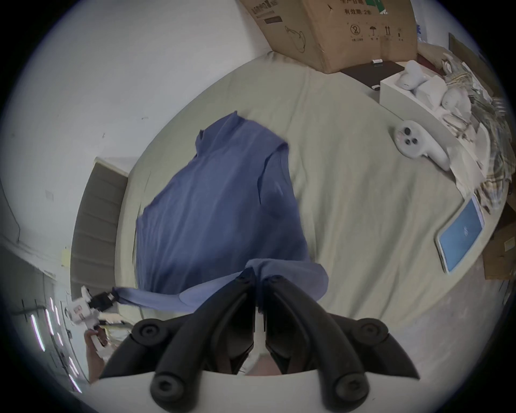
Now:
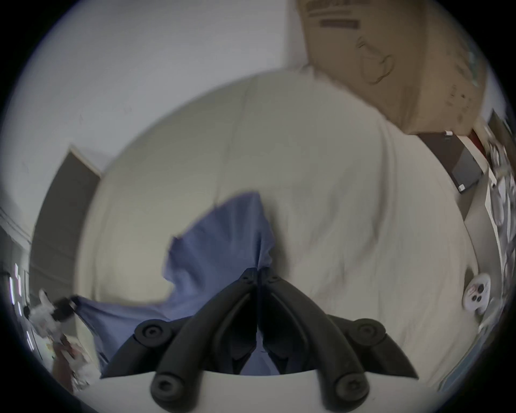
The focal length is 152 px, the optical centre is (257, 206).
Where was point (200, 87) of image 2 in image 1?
[196, 87]
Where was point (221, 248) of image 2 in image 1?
[224, 149]
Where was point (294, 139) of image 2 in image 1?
[255, 98]
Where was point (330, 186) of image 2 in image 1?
[271, 110]
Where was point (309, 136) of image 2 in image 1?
[263, 94]
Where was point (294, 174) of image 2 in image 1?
[254, 112]
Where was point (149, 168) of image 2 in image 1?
[176, 143]
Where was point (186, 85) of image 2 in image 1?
[185, 88]
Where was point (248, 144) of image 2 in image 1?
[233, 108]
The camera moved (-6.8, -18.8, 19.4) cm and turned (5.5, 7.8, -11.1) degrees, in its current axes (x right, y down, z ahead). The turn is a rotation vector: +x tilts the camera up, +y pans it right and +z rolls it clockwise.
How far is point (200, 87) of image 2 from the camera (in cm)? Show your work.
In image 1: (196, 87)
Lens distortion: too large to triangulate
Depth by eye ≈ 54.7 cm
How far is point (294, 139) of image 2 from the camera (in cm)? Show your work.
In image 1: (255, 98)
Lens distortion: too large to triangulate
Depth by eye ≈ 25.1 cm
